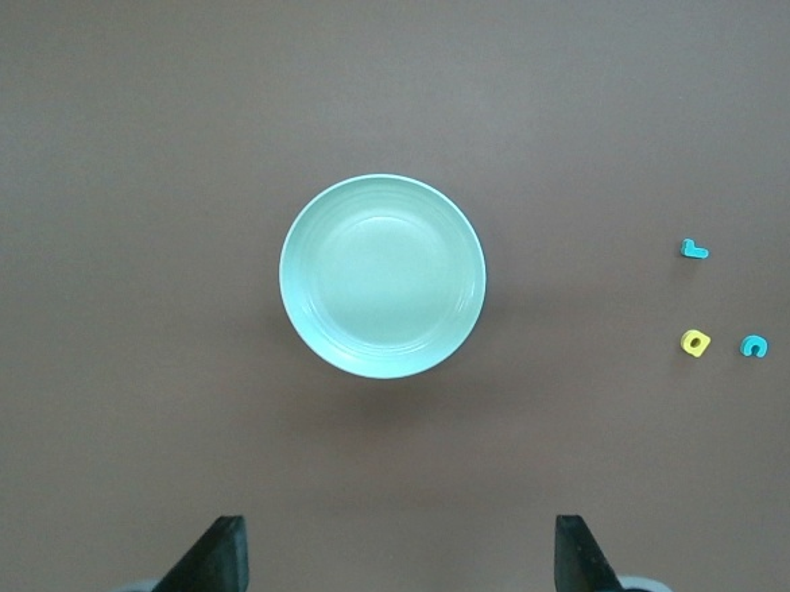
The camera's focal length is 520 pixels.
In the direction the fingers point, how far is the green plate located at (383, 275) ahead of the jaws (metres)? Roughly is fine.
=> 0.37 m
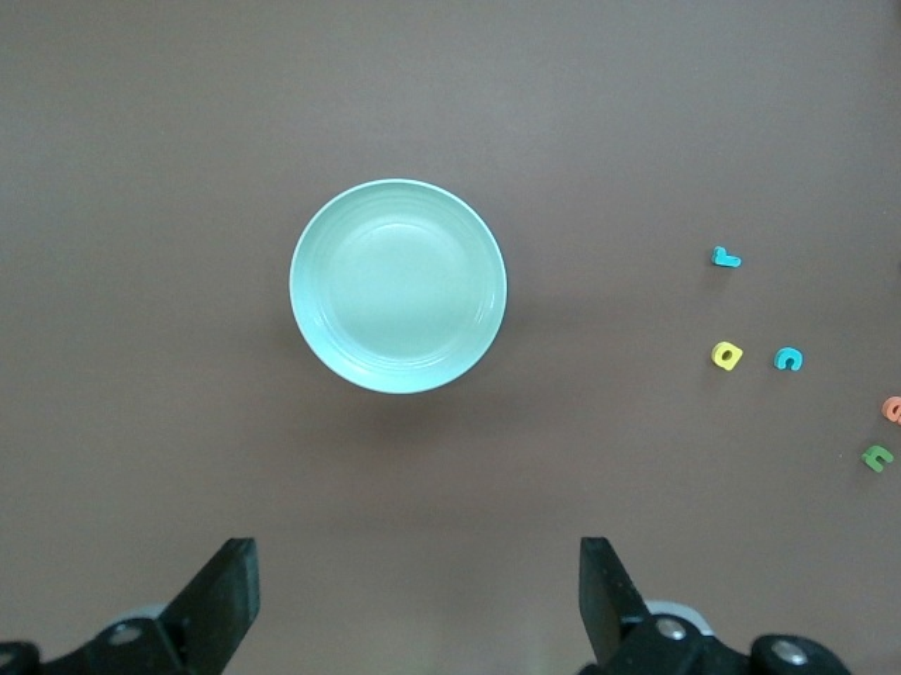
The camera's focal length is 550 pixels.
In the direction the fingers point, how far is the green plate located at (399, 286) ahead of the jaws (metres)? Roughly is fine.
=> 0.36 m
